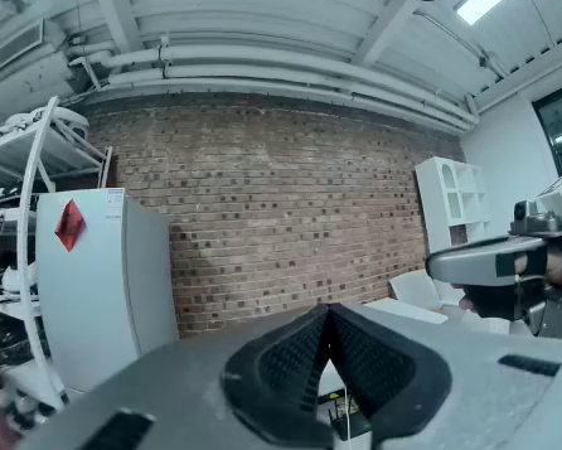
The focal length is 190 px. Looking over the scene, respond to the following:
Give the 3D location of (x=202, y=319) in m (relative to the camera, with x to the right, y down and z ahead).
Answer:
(-0.542, 0.626, 1.225)

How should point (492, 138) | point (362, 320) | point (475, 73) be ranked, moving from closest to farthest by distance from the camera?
1. point (362, 320)
2. point (475, 73)
3. point (492, 138)

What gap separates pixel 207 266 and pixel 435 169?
6.658 feet

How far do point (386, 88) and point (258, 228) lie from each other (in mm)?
1705

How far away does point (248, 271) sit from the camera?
4.286ft

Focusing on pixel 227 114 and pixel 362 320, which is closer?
pixel 362 320

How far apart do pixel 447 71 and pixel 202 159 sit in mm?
2676

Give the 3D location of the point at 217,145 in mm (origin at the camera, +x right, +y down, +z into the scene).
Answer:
(-489, -578, 1364)

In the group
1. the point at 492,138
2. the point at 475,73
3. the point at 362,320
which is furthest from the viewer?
the point at 492,138

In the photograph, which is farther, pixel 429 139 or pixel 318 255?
pixel 429 139

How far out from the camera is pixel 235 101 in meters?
1.42

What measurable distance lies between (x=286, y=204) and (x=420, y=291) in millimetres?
1360

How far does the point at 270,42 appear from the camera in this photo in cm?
126.6

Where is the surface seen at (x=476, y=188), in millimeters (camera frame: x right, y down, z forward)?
(2138, -383, 1396)

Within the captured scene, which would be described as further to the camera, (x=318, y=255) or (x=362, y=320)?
(x=318, y=255)

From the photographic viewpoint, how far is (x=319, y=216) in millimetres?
1422

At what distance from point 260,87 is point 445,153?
235.3 cm

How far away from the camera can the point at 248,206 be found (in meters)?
1.35

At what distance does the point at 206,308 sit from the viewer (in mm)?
1237

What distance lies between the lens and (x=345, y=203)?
4.819 feet

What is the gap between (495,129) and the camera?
4.244ft

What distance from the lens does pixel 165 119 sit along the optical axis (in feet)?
4.34

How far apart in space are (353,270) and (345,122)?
1.34m
